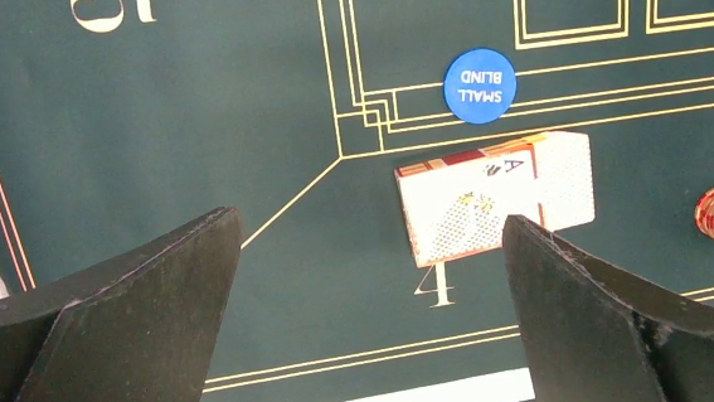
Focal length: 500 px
Measured left/right from the fingertips, the blue disc sits 0.063 metres right.
Along the tool axis, the blue disc sits beyond the tool tip by 0.166 metres.
